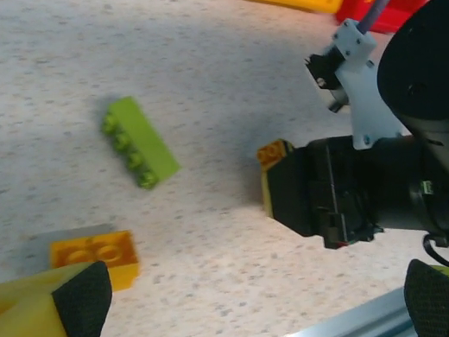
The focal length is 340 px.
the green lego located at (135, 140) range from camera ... 229 mm
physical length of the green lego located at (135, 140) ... 64 mm
